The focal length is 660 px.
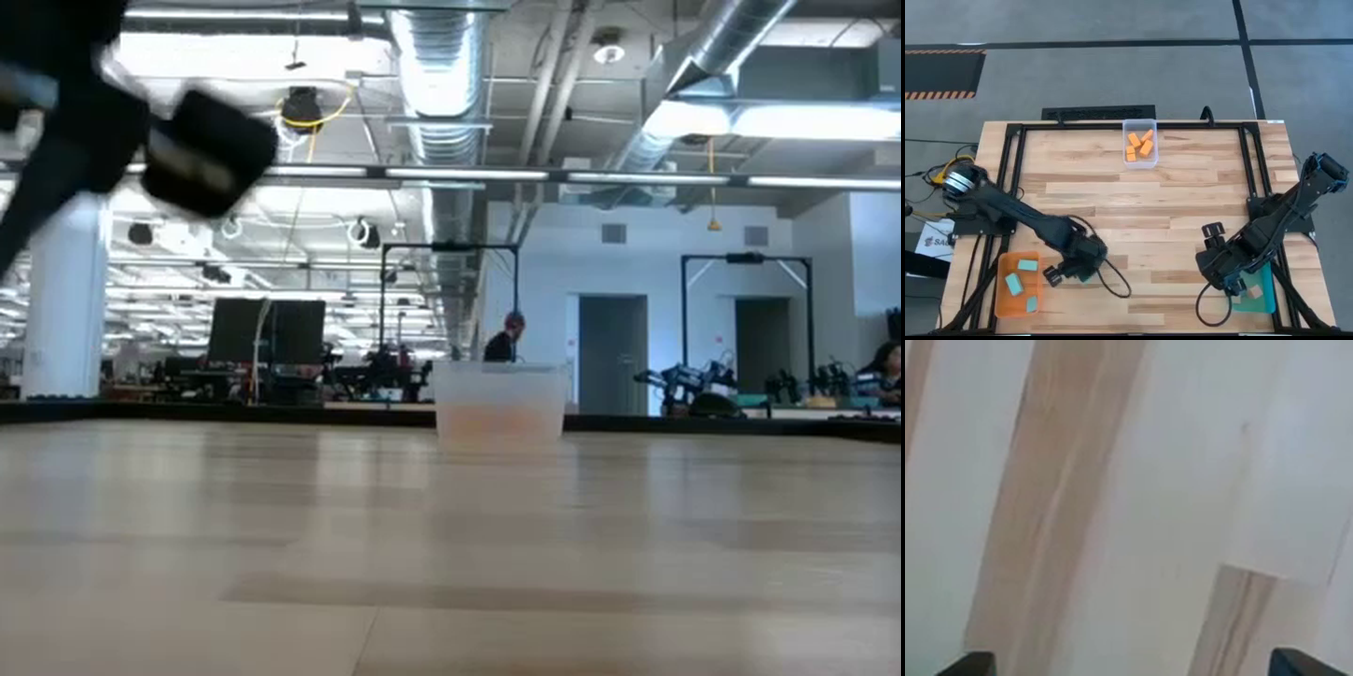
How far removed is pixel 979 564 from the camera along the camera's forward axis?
251 mm

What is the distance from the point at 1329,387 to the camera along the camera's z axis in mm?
260

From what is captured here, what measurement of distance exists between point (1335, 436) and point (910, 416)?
160 mm

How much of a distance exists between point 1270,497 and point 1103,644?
0.282 feet

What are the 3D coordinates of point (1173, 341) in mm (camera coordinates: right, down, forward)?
(15, -61, 253)

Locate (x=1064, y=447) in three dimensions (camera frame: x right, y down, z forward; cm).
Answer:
(-2.5, -2.3, 25.1)

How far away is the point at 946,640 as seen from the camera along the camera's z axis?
9.91 inches

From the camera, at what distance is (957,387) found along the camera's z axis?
246mm

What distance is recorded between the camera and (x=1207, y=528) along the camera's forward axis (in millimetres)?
259

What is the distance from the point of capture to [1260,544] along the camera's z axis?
26.2 cm

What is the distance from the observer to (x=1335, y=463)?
26.3 centimetres

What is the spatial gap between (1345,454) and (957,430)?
0.484 feet

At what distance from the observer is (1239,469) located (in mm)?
259

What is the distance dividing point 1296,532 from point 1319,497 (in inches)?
0.61

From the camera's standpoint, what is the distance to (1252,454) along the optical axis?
0.259 metres

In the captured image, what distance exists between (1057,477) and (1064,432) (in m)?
0.017

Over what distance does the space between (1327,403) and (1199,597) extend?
0.087 m

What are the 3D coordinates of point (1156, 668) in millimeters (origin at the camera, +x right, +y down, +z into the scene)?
(11, 64, 261)
